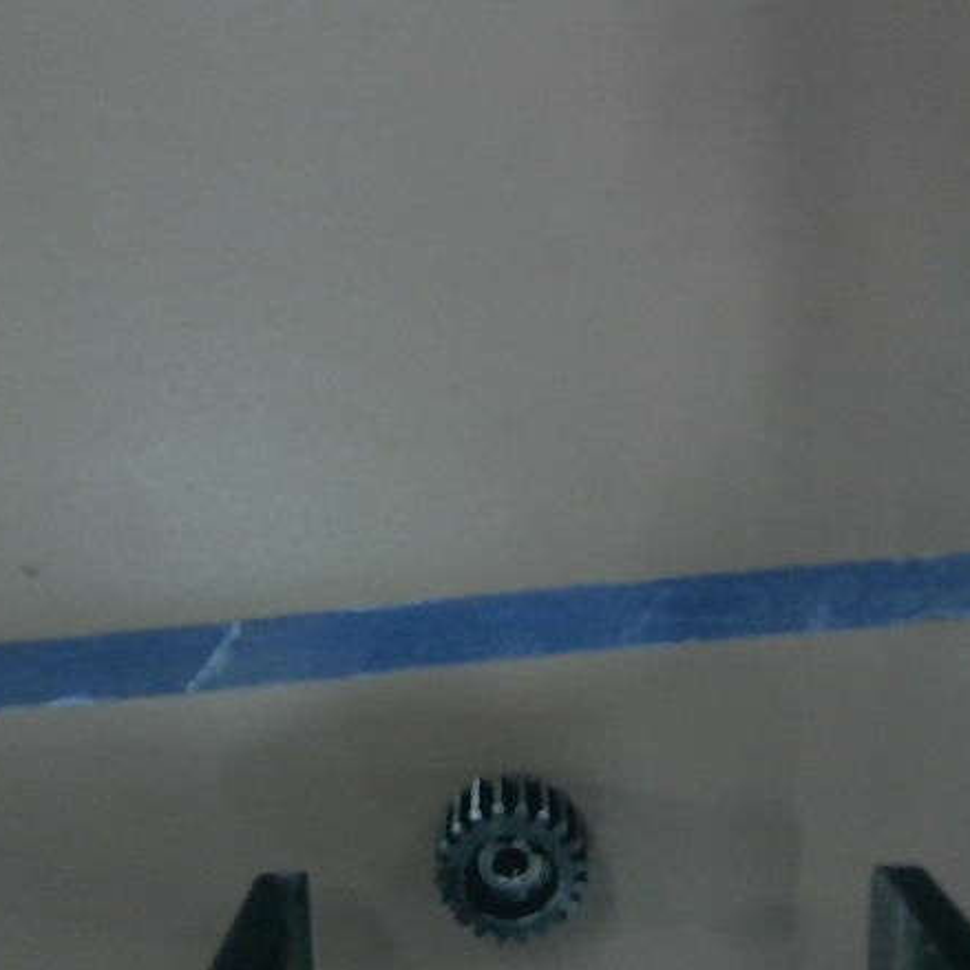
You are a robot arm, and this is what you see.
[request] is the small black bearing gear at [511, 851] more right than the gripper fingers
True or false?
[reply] False.
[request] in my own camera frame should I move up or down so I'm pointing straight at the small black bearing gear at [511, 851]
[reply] Up.
